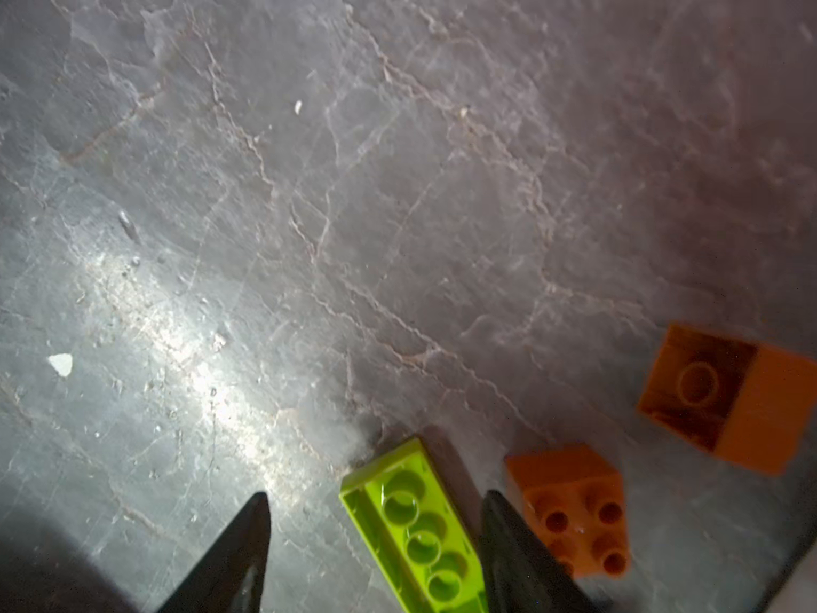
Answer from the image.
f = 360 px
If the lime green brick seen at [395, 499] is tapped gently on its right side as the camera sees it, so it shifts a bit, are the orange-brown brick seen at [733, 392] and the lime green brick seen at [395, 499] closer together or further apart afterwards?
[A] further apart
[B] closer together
[A] further apart
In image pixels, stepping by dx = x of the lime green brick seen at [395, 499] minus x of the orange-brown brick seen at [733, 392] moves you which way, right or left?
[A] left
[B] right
[A] left
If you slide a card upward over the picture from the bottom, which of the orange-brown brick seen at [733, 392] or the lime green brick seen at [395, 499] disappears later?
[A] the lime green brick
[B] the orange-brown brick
[B] the orange-brown brick
